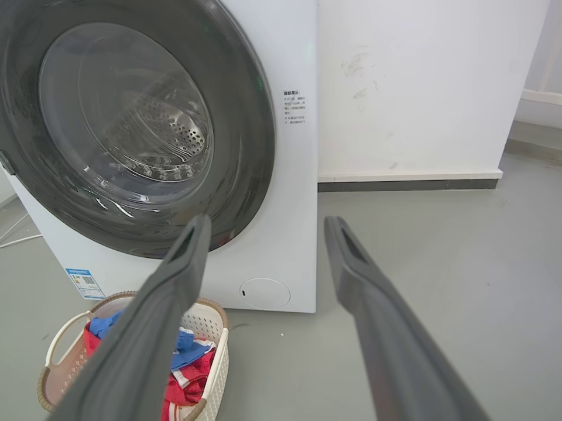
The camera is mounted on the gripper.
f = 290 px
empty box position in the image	empty box not visible
